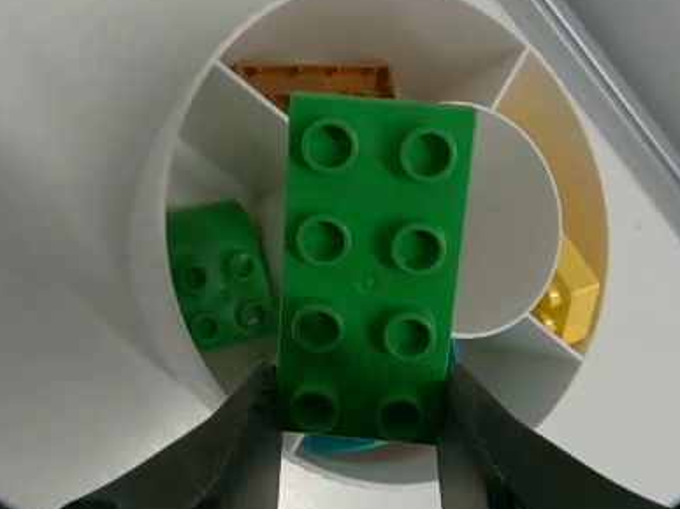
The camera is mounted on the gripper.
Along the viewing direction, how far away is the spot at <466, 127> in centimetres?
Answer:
12.3 cm.
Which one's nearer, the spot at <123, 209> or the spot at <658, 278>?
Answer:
The spot at <123, 209>.
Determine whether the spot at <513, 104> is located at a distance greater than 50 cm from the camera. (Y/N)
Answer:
N.
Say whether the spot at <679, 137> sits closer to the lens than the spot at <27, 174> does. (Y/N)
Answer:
N.
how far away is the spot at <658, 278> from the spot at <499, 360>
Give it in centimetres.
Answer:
17.4 cm.
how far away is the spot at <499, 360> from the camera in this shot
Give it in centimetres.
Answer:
24.6 cm.
